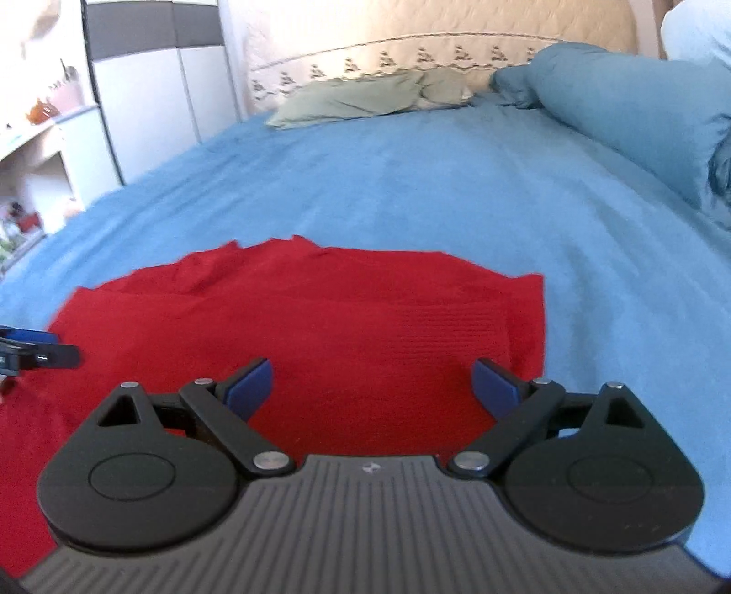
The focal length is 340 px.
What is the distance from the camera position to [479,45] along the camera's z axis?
3.752 ft

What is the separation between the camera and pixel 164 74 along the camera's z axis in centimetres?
106.1

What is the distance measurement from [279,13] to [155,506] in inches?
74.03

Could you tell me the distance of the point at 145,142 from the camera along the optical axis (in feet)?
3.41

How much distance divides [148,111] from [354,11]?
39.58 inches

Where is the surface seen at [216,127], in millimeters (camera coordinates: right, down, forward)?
(-817, -884, 1506)

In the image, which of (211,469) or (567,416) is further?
(567,416)

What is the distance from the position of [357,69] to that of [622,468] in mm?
1606

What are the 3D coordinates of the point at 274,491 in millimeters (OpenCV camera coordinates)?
(-17, 34, 51)

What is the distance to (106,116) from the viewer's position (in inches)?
31.69

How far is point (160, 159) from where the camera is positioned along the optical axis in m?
1.14

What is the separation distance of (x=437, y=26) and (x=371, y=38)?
0.30m

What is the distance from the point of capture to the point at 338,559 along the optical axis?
0.04m

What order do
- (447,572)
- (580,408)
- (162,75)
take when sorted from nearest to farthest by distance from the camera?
(447,572)
(580,408)
(162,75)

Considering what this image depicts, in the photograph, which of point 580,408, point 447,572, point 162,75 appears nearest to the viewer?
point 447,572

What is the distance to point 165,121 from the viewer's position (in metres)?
1.13

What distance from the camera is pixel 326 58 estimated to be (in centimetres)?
127.2

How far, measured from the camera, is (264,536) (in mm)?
41

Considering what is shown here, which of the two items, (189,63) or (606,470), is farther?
(189,63)

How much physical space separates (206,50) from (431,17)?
115.3 cm

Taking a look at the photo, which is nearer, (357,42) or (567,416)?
(567,416)

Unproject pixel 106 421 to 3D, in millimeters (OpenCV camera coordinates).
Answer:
(-69, 33, 64)

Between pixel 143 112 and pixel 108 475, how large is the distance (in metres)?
1.50
